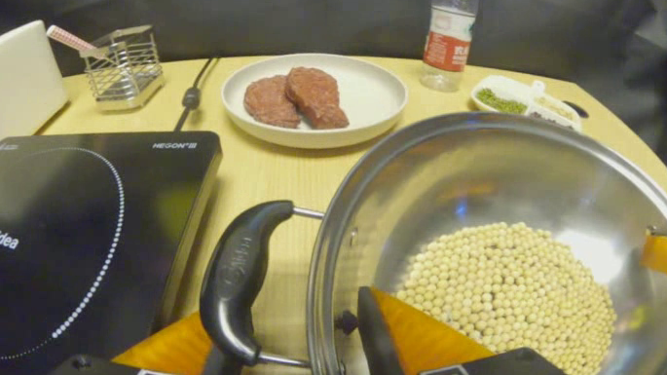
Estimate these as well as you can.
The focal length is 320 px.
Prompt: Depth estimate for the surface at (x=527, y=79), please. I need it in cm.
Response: roughly 48.4 cm

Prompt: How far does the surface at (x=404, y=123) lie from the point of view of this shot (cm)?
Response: roughly 34.0 cm

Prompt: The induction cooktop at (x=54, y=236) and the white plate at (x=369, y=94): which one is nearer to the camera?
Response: the induction cooktop

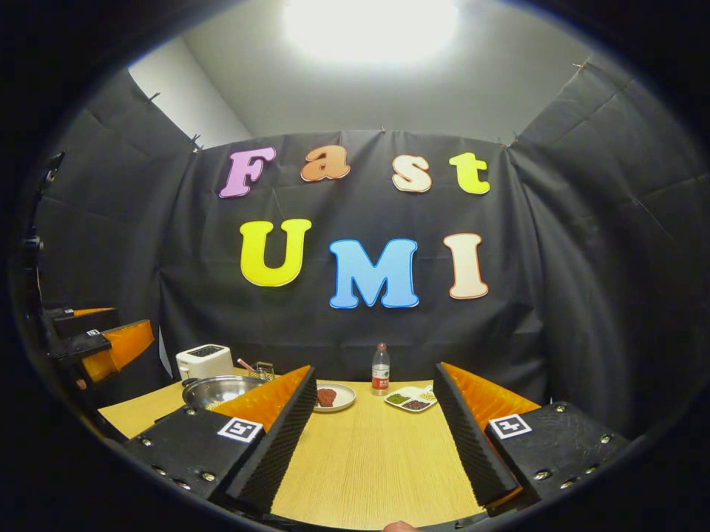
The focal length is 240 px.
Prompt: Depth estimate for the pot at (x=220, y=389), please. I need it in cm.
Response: roughly 47.9 cm

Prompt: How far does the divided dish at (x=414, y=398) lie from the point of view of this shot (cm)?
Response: roughly 64.4 cm

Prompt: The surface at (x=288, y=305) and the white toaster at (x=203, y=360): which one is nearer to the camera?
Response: the white toaster at (x=203, y=360)

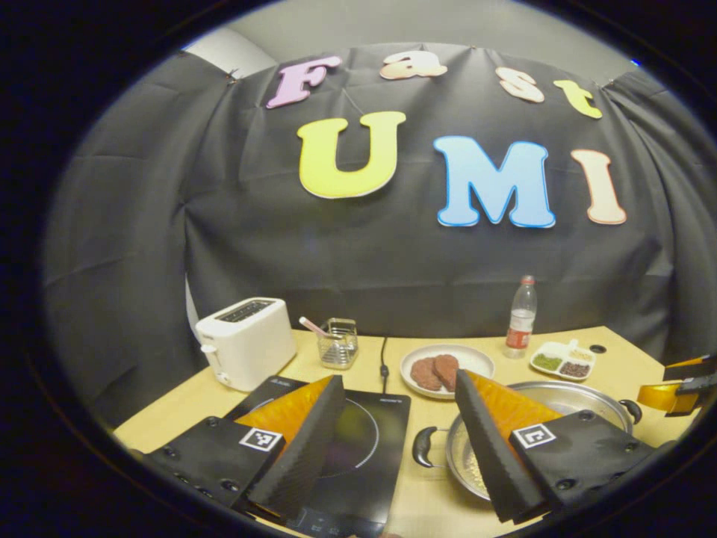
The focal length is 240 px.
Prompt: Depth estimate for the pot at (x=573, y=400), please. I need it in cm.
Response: roughly 21.6 cm

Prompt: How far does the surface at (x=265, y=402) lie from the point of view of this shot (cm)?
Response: roughly 33.9 cm

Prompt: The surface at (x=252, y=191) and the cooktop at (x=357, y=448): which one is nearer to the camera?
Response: the cooktop at (x=357, y=448)

